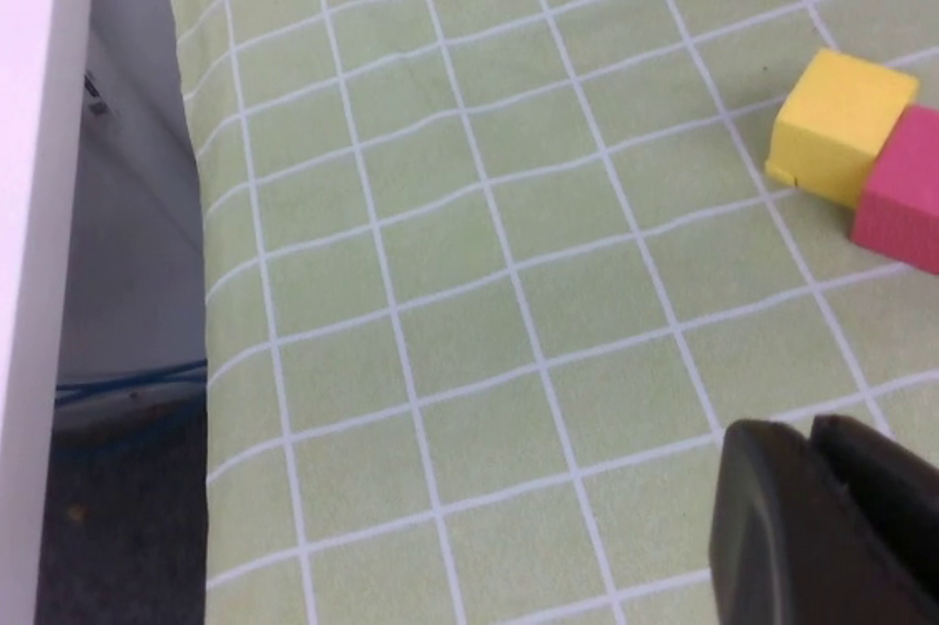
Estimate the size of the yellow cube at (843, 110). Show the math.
Physical size: about 4.7 cm
Edge pixels: (802, 186), (869, 64)
Size in pixels = sqrt((869 - 802)^2 + (186 - 64)^2) = 139 px
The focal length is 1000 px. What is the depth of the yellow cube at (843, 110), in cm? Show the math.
Distance = focal length * physical size / size in pixels = 1000 * 4.7 / 139 = 33.8 cm
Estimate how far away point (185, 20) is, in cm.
51.8
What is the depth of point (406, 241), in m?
0.395
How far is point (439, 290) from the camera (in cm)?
38.0
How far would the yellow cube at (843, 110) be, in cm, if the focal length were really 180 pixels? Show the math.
Distance = focal length * physical size / size in pixels = 180 * 4.7 / 139 = 6.1 cm
